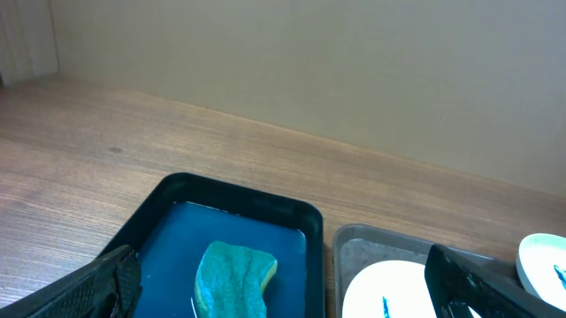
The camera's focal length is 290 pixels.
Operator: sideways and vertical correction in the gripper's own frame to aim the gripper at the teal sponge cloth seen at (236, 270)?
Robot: Left: 41 mm, down: 126 mm.
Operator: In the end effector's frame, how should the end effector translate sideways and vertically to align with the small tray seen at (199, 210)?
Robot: Left: 102 mm, down: 136 mm.
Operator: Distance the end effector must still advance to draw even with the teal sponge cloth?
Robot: Around 112 mm.
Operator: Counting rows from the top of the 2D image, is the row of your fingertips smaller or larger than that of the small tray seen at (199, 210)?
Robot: Larger.
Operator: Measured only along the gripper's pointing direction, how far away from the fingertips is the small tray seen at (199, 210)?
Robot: Around 213 mm.
